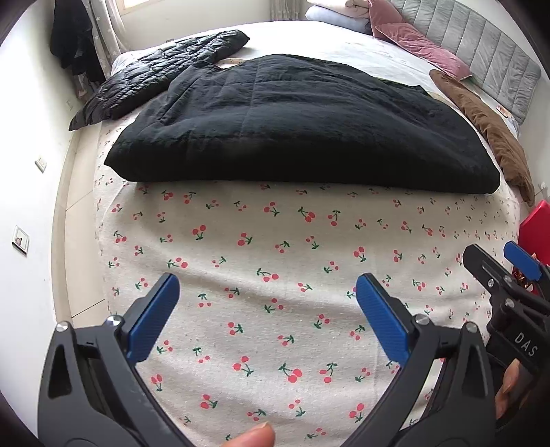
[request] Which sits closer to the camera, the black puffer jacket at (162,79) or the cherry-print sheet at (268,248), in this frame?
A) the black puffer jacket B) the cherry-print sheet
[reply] B
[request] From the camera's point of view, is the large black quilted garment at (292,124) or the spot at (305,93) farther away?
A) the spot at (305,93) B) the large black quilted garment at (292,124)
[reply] A
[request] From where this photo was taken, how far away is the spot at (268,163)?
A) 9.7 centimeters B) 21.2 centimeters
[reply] B
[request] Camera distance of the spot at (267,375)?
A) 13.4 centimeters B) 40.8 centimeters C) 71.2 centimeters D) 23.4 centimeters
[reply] A
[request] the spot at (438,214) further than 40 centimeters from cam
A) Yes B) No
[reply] B
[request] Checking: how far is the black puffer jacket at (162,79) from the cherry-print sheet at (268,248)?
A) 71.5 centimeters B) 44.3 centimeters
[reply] B
